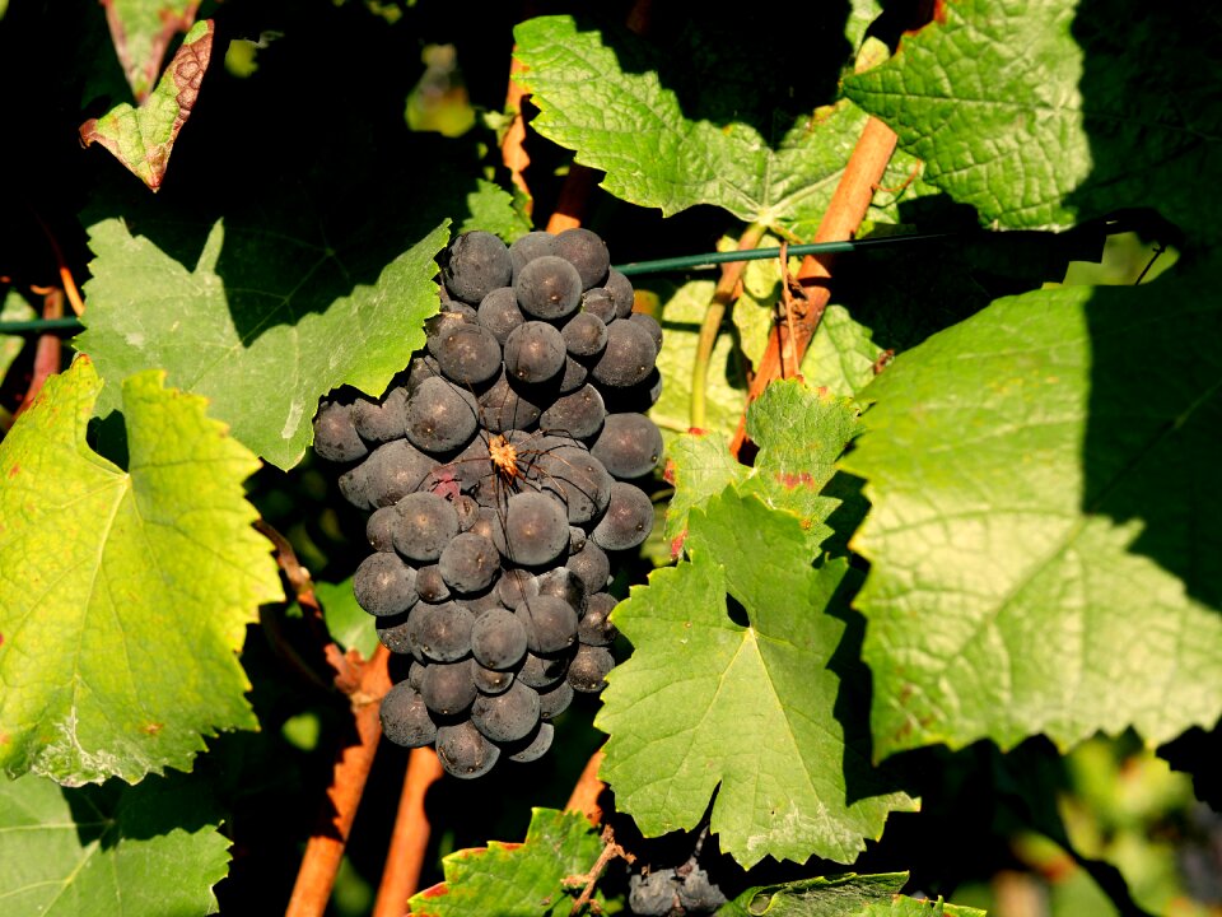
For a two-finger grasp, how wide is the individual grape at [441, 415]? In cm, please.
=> 1.5
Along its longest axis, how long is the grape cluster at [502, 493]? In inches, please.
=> 4.5
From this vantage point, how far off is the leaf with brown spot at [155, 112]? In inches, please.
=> 11.0
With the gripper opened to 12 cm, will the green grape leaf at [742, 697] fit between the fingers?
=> yes
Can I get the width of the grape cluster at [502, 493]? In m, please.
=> 0.071
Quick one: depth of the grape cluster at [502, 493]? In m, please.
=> 0.282
